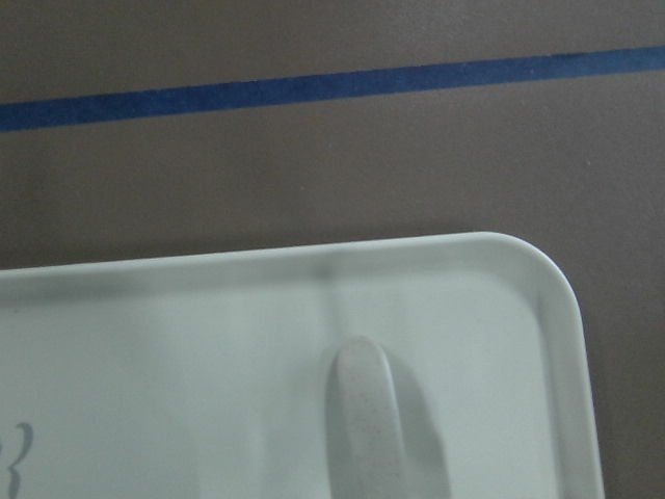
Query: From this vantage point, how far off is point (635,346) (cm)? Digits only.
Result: 18.2
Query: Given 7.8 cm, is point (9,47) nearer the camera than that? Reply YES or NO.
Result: NO
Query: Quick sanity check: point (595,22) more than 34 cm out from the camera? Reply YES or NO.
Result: NO
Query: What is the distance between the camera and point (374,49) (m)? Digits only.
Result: 0.183
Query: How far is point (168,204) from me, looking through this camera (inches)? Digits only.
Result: 6.6
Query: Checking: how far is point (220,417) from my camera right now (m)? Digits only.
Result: 0.162
